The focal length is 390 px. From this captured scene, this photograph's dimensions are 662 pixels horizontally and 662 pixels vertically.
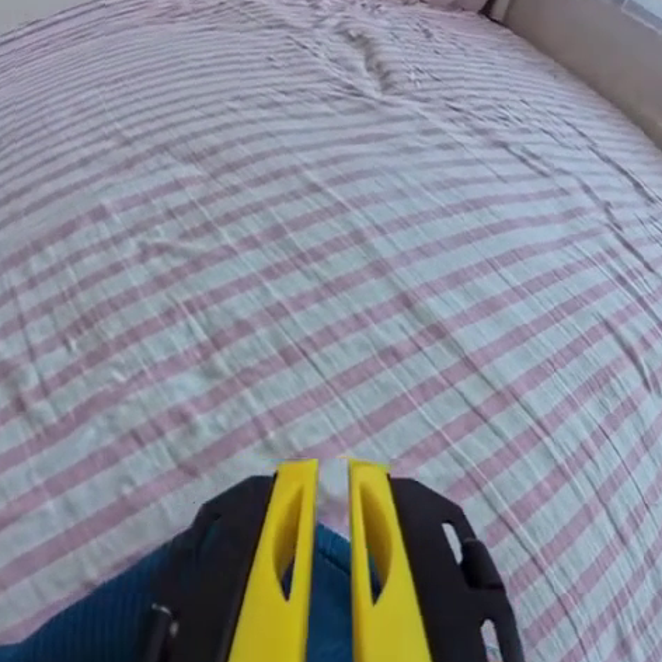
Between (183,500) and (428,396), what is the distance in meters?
0.253

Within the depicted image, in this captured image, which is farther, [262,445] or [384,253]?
[384,253]

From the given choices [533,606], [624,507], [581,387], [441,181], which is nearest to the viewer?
[533,606]

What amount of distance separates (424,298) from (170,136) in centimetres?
46.1

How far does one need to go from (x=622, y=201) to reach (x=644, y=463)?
667 millimetres

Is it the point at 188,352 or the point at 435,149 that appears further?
the point at 435,149

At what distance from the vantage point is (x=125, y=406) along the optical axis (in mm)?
333

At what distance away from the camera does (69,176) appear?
51.0 centimetres

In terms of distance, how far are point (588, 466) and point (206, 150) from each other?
0.648 meters

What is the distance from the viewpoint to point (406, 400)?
0.380 metres

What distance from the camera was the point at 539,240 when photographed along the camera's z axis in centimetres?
57.5

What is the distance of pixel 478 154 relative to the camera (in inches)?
27.35

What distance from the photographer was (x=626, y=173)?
35.27 inches

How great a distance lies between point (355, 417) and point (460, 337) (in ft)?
0.527

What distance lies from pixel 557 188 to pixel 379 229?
441 millimetres

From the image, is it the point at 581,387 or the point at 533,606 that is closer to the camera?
the point at 533,606

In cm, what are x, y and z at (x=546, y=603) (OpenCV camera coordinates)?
(20.5, 23.3, 26.7)

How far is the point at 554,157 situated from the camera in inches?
30.93

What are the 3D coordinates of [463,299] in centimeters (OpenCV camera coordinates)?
(15.7, -4.4, 46.9)

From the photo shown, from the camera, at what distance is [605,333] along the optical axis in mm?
488

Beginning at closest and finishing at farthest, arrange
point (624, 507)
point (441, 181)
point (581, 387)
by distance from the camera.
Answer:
point (624, 507)
point (581, 387)
point (441, 181)

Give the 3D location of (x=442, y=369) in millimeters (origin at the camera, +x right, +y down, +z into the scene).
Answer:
(116, 36, 406)

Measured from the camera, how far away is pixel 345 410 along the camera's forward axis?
1.199 feet
